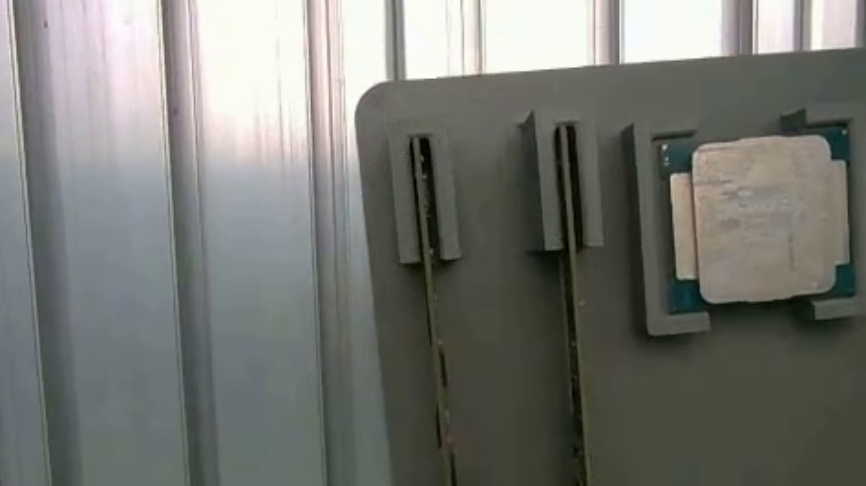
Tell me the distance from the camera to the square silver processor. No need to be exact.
19 centimetres
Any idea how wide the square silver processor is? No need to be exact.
5 centimetres
